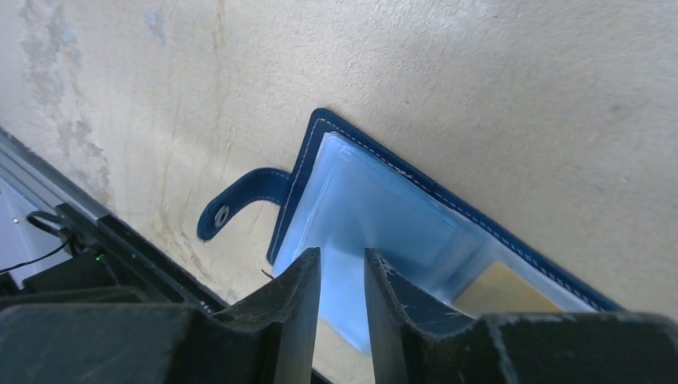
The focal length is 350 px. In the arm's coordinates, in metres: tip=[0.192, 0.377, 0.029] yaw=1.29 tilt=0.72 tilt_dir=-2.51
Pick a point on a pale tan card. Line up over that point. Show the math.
Pale tan card: pixel (500, 292)
Where the gripper would land: (352, 249)
Offset right in the image ≈ 0.060 m
Offset up in the image ≈ -0.003 m
Image right, in the arm's axes = (cos(yaw), sin(yaw)) = (cos(1.29), sin(1.29)) = (0.277, 0.961)
Image up, in the arm's axes = (-sin(yaw), cos(yaw)) = (-0.961, 0.277)
Move = offset right · image right + offset up · image up = 0.060 · (0.277, 0.961) + (-0.003) · (-0.961, 0.277) = (0.020, 0.057) m
New position = tip + move = (0.192, 0.377) + (0.020, 0.057) = (0.212, 0.434) m
Length of the move = √(0.020² + 0.057²) = 0.060 m
Already lined up (within 0.02 m)? 0.060 ≥ 0.02, so no
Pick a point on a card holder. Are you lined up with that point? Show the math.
Card holder: pixel (359, 200)
Where the gripper would land: (352, 249)
Offset right in the image ≈ 0.002 m
Offset up in the image ≈ 0.025 m
Image right, in the arm's axes = (cos(yaw), sin(yaw)) = (cos(1.29), sin(1.29)) = (0.277, 0.961)
Image up, in the arm's axes = (-sin(yaw), cos(yaw)) = (-0.961, 0.277)
Move = offset right · image right + offset up · image up = 0.002 · (0.277, 0.961) + 0.025 · (-0.961, 0.277) = (-0.023, 0.009) m
New position = tip + move = (0.192, 0.377) + (-0.023, 0.009) = (0.169, 0.386) m
Length of the move = √((-0.023)² + 0.009²) = 0.025 m
Lined up (within 0.02 m)? 0.025 ≥ 0.02, so no
